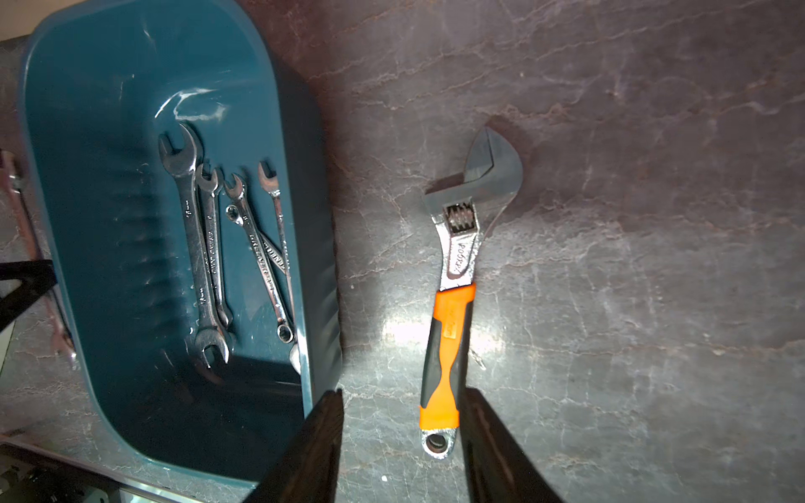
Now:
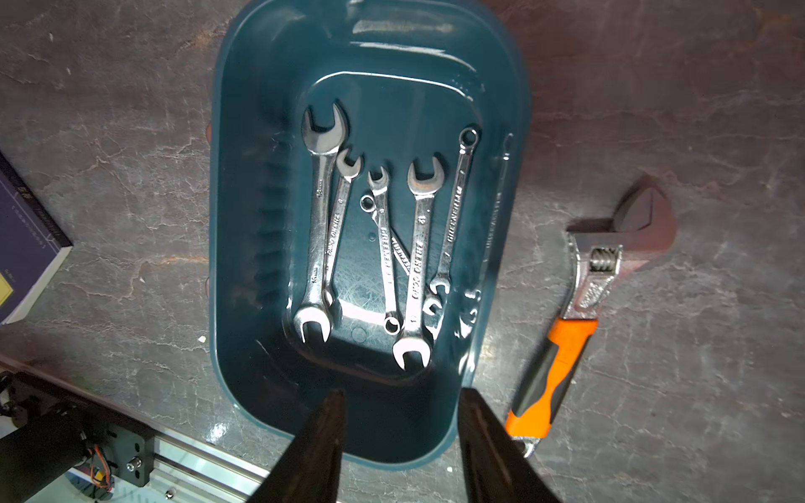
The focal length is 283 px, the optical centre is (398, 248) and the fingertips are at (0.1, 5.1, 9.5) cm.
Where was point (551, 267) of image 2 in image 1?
[421, 238]
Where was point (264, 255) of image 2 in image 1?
[146, 288]
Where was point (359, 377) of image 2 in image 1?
[273, 393]
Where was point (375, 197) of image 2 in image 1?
[237, 205]
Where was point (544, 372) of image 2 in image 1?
[435, 353]
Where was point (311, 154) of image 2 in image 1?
[173, 177]
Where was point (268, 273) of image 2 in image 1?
[153, 306]
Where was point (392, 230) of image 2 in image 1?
[263, 234]
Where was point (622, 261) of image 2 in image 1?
[478, 213]
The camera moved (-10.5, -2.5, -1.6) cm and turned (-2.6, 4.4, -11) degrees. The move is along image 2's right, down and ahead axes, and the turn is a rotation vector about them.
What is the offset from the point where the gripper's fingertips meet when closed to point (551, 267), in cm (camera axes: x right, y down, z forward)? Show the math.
Match in image 1: (421, 238)
Lens distortion: small
With the camera's turn undone = (421, 238) rotated by (2.6, -4.4, 11) degrees = (402, 228)
Parallax in x = 402 − 551 = -149 px
Pixels from centre = 402 − 398 = 4 px
Depth = (focal length × move right − pixels from centre × move ahead) / parallax = (283 × (-10.5) − 4 × (-1.6)) / (-149) = (-2971.5 − (-6.4)) / (-149) = -2965.1 / (-149) = 19.9 cm
Right of the camera = (x − centre x) × depth / focal length = (551 − 398) × 19.9 / 283 = 10.8 cm
Down from the camera = (y − centre y) × depth / focal length = (267 − 248) × 19.9 / 283 = 1.3 cm
Offset = (right, down, depth) − fingertips = (10.8, 1.3, 19.9) − (0.1, 5.1, 9.5) = (10.7, -3.8, 10.4) cm
Would the fingertips close on that exact spot? no
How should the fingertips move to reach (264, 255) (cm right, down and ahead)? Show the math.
Match in image 1: (146, 288)
Lens distortion: small
With the camera's turn undone = (146, 288) rotated by (2.6, -4.4, 11) degrees = (103, 223)
Parallax in x = 103 − 264 = -161 px
Pixels from centre = 103 − 398 = -295 px
Depth = (focal length × move right − pixels from centre × move ahead) / parallax = (283 × (-10.5) − (-295) × (-1.6)) / (-161) = (-2971.5 − 472) / (-161) = -3443.5 / (-161) = 21.4 cm
Right of the camera = (x − centre x) × depth / focal length = (264 − 398) × 21.4 / 283 = -10.1 cm
Down from the camera = (y − centre y) × depth / focal length = (255 − 248) × 21.4 / 283 = 0.5 cm
Offset = (right, down, depth) − fingertips = (-10.1, 0.5, 21.4) − (0.1, 5.1, 9.5) = (-10.2, -4.6, 11.9) cm
Would the fingertips close on that exact spot? no
